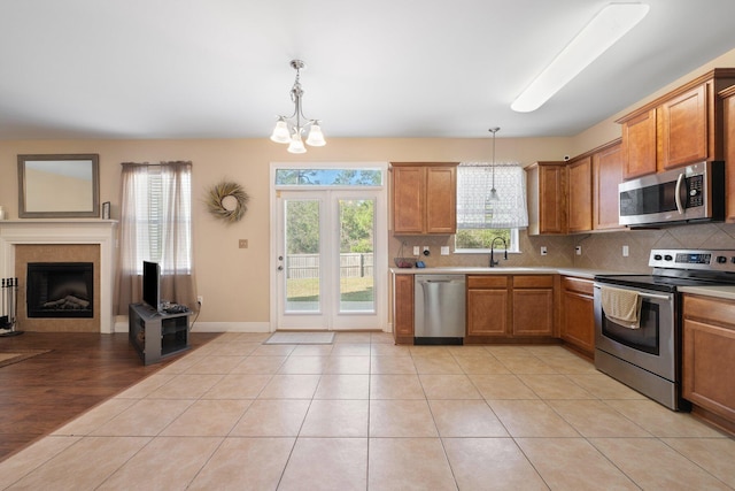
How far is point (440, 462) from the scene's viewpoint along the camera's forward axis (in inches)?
67.1

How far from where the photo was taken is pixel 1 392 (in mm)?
2514

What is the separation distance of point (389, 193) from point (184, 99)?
259 centimetres

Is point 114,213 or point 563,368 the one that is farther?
point 114,213

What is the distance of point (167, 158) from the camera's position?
4352mm

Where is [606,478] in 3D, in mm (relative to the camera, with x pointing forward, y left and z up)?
(1583, -1231, -1198)

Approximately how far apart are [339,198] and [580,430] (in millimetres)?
3459

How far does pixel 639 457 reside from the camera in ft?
5.74

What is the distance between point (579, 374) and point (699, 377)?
899 millimetres

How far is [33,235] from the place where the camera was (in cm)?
433

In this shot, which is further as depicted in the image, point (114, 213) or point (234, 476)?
point (114, 213)

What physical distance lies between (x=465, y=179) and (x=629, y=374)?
8.94 ft

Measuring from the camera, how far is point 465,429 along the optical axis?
2010 millimetres

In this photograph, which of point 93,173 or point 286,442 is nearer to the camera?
point 286,442

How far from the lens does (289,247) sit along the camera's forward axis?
4.36 metres

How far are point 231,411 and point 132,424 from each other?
613mm

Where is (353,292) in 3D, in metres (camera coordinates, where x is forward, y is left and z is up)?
(4.33, 0.20, -0.66)

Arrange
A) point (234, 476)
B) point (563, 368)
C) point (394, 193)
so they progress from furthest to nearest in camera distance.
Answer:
1. point (394, 193)
2. point (563, 368)
3. point (234, 476)

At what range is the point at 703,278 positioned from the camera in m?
2.43

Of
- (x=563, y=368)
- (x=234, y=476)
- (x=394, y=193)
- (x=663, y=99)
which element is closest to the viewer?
(x=234, y=476)

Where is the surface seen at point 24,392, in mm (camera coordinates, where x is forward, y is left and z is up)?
(2512, 2796, -1199)

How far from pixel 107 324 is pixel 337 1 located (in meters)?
4.92

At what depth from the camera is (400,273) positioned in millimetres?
3734
